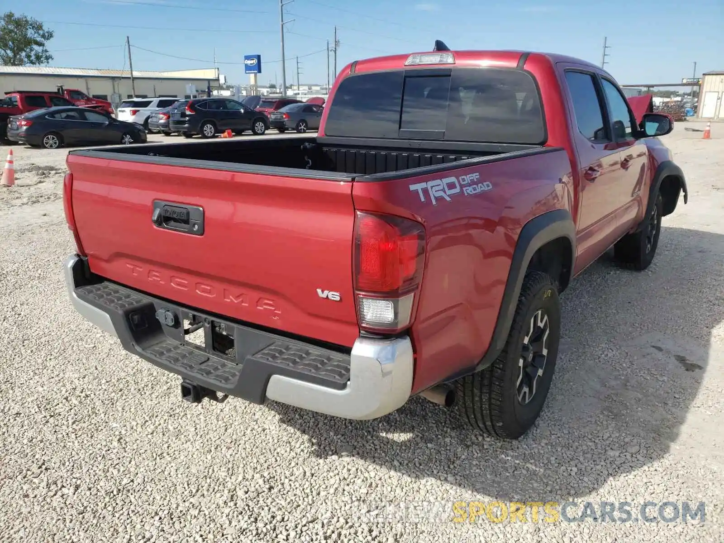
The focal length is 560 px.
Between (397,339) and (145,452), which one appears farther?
(145,452)

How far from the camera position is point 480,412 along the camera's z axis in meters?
2.77

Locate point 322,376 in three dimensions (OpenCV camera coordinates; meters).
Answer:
(-0.15, 0.39, 2.10)

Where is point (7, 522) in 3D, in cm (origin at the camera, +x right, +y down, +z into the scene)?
(-153, 108, 241)

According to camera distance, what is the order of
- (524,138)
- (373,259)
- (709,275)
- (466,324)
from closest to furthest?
(373,259), (466,324), (524,138), (709,275)

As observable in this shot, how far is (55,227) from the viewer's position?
305 inches

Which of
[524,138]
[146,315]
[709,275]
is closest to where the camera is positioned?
[146,315]

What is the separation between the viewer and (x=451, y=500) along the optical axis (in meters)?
2.55

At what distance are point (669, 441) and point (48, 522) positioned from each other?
3.04 m

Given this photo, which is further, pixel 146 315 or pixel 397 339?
pixel 146 315

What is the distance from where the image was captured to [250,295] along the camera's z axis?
2.36 meters

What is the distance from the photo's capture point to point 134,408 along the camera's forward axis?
3.27 meters

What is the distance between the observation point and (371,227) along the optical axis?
1937mm

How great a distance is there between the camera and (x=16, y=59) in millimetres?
64688

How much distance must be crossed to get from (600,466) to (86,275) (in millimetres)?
2899

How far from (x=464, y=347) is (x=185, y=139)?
21.2 metres

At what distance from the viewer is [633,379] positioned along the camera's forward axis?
3.60 meters

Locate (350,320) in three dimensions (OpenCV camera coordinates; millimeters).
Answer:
(-43, 184, 2096)

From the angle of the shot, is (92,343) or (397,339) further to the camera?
(92,343)

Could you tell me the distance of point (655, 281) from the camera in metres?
5.51

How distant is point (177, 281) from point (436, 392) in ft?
4.28

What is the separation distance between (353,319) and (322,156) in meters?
2.62

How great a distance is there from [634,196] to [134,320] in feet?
13.6
